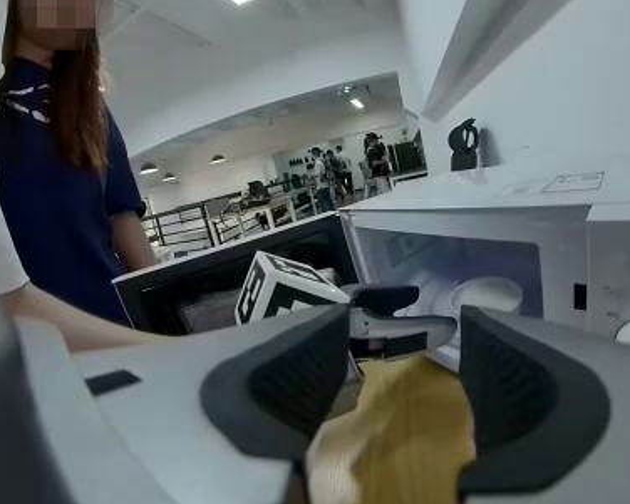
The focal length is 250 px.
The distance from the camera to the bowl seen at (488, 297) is 30 centimetres.
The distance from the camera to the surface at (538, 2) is 26 centimetres.
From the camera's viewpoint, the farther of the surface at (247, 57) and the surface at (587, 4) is the surface at (247, 57).
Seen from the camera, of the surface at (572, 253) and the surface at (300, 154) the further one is the surface at (300, 154).
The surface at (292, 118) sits 462 centimetres from the camera.
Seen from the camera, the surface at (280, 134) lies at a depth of 481 centimetres.
